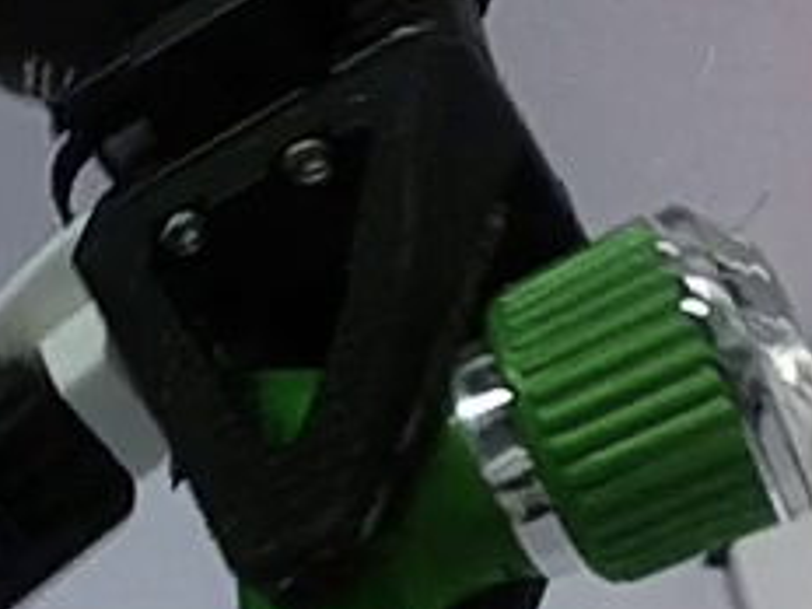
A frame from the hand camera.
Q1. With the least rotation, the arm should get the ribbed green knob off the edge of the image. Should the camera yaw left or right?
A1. left

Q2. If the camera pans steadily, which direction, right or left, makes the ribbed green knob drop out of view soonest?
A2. left

